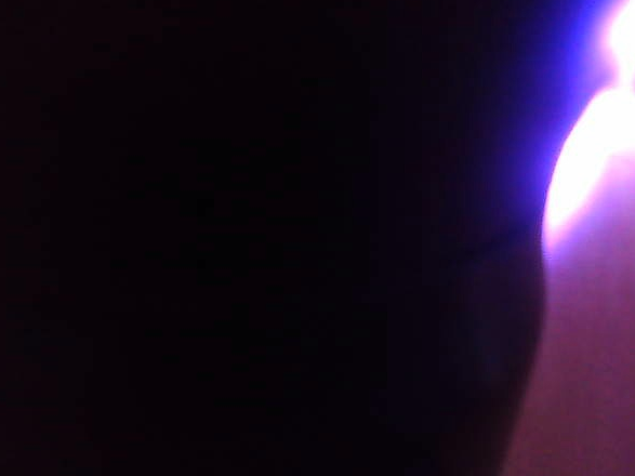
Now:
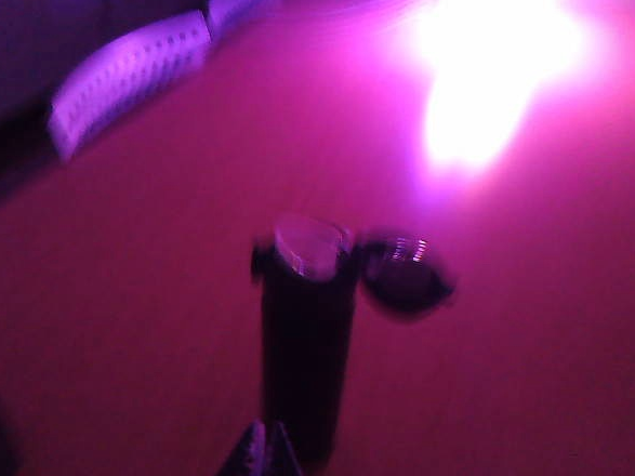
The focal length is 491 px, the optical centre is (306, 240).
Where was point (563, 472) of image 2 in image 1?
out of view
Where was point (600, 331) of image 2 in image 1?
out of view
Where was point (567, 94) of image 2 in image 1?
out of view
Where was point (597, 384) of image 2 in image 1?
out of view
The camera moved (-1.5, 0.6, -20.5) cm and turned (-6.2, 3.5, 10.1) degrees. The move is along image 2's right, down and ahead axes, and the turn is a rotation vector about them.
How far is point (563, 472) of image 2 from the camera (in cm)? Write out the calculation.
Same point in image 1: out of view, so can't triangulate
Estimated depth ≈ 40.5 cm
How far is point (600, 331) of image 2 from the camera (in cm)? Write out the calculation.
Same point in image 1: out of view, so can't triangulate
Estimated depth ≈ 51.9 cm
